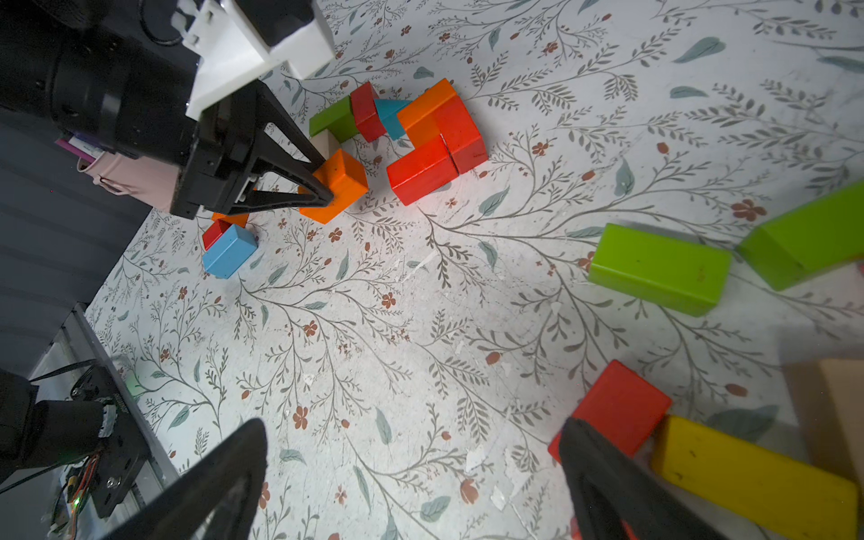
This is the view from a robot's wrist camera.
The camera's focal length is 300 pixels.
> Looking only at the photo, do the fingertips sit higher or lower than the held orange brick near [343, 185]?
lower
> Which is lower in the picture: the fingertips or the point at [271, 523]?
the point at [271, 523]
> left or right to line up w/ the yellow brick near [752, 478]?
right
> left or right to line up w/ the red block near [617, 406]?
right
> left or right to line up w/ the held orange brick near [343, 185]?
left
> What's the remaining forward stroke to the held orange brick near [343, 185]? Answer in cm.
19.8 cm
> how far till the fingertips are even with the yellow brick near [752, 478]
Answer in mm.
17 mm
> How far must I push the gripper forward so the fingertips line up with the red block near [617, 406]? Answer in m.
0.048 m
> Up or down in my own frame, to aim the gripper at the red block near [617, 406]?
down
